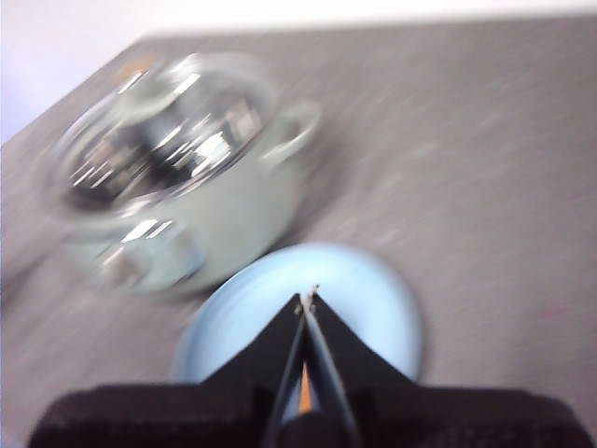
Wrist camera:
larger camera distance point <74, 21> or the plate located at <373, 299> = point <74, 21>
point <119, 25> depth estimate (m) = 0.979
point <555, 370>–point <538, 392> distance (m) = 0.022
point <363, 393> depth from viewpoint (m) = 0.067
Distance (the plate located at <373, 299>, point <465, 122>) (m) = 0.277
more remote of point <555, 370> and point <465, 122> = point <465, 122>
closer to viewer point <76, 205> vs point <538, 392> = point <538, 392>
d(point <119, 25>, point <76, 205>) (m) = 0.783
